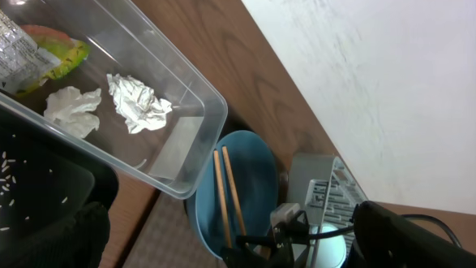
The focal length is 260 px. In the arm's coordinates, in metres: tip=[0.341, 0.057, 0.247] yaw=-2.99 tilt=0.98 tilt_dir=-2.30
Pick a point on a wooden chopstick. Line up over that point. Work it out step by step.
Wooden chopstick: at (225, 220)
Where the gripper would land: (36, 170)
Error right in the picture ≈ 0.253 m
Error up in the picture ≈ -0.091 m
Picture right, in the arm's axes = (cos(yaw), sin(yaw)) = (cos(-2.99), sin(-2.99)) = (-0.989, -0.151)
Picture up, in the arm's axes = (-sin(yaw), cos(yaw)) = (0.151, -0.989)
Move = error right × picture right + error up × picture up = 0.253 × (-0.989, -0.151) + (-0.091) × (0.151, -0.989) = (-0.264, 0.052) m
New position = tip + move = (0.341, 0.057) + (-0.264, 0.052) = (0.077, 0.109) m
Length of the move = √((-0.264)² + 0.052²) = 0.269 m
Lined up to begin with (within 0.02 m)? 0.269 ≥ 0.02, so no
